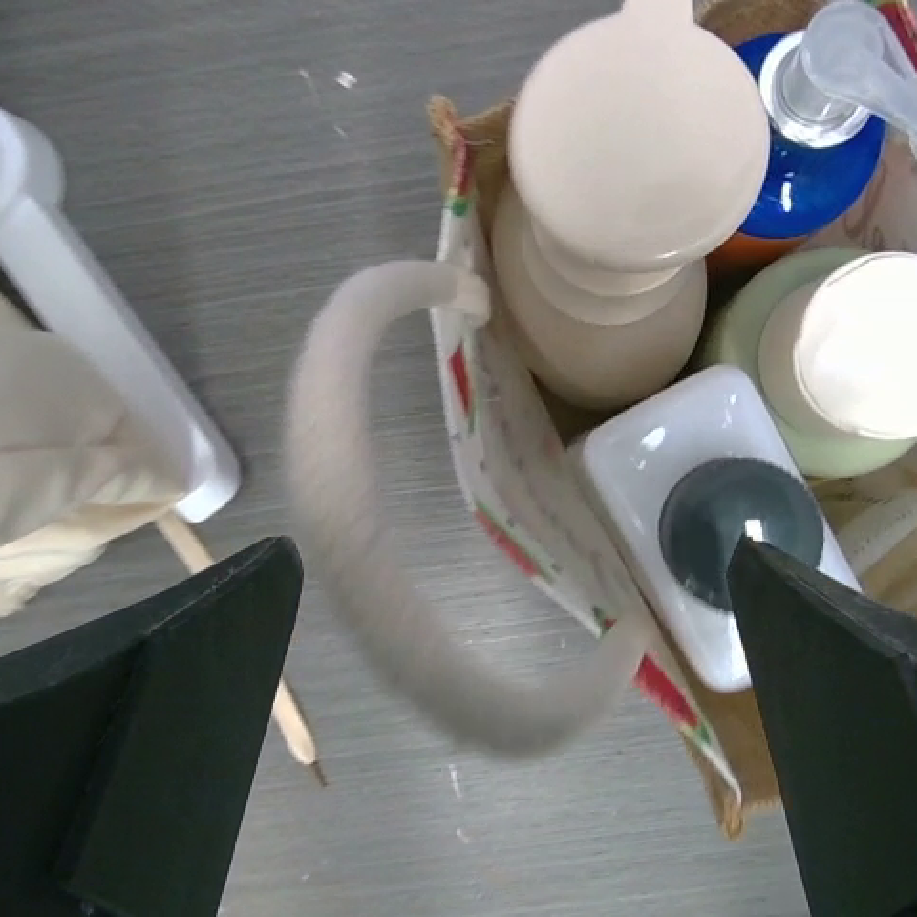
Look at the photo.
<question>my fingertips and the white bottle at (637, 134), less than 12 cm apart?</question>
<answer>yes</answer>
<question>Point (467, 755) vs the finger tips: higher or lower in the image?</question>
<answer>lower</answer>
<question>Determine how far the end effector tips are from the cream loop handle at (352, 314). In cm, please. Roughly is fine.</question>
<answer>6 cm</answer>
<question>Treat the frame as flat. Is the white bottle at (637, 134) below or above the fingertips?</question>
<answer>above</answer>
